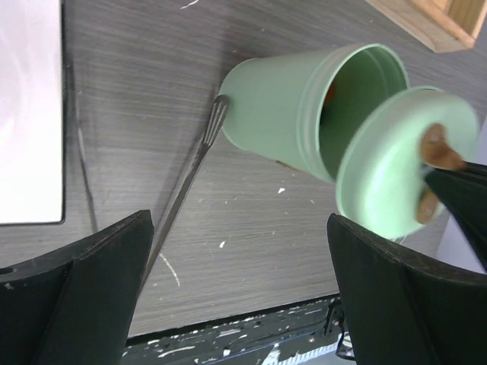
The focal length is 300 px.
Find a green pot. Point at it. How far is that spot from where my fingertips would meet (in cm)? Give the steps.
Where the fingertips would meet: pixel (239, 217), depth ≈ 14.9 cm
Green pot: pixel (275, 122), depth ≈ 23.8 cm
Ahead = object depth - fingertip depth = 23.8 - 14.9 = 8.9 cm
Right of the fingertips ≈ 2.7 cm
Down from the fingertips ≈ -6.6 cm
Total distance = √(ahead² + right² + down²) = √(8.9² + 2.7² + (-6.6)²) = 11.4 cm
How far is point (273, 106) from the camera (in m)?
0.24
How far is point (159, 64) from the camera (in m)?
0.28
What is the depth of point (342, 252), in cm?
12.7
